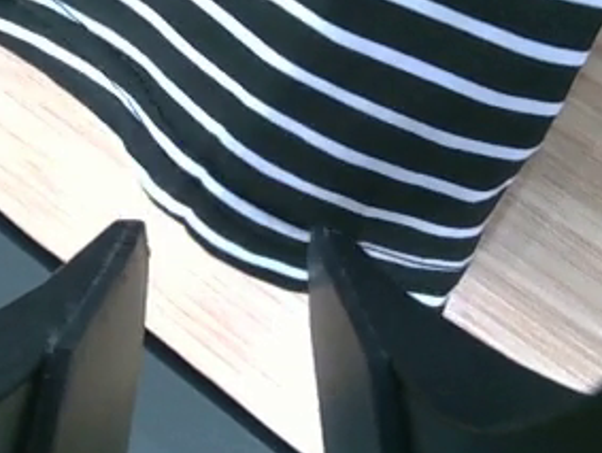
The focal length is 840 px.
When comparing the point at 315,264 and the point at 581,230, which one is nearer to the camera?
the point at 315,264

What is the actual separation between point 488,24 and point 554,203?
0.162 ft

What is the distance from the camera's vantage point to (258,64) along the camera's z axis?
0.148m

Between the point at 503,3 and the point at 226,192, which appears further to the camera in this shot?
the point at 226,192

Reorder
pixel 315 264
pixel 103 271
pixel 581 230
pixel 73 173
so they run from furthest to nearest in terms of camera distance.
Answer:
pixel 73 173 > pixel 581 230 > pixel 315 264 > pixel 103 271

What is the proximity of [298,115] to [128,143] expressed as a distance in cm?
4.5

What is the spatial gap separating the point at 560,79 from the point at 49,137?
5.57 inches

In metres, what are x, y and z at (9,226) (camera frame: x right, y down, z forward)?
(-0.088, 0.000, 0.247)

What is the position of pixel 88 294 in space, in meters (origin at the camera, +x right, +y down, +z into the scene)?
(-0.026, 0.008, 0.103)

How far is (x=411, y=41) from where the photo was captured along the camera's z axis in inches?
5.28

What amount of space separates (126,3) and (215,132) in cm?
3.5

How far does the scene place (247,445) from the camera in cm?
23.7

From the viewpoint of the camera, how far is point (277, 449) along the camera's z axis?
0.766 ft

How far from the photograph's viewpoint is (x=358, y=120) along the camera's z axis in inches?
5.67

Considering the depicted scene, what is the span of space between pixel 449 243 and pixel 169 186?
0.183 feet

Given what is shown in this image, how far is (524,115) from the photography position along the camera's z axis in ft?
0.451

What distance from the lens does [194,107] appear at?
0.159 metres

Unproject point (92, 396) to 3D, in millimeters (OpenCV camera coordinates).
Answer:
(-25, 20, 100)

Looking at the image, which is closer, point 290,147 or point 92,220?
point 290,147

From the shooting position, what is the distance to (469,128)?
0.140m

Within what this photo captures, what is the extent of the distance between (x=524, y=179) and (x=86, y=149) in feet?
0.374

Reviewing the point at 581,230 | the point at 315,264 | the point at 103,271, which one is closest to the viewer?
the point at 103,271

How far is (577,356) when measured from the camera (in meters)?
0.179
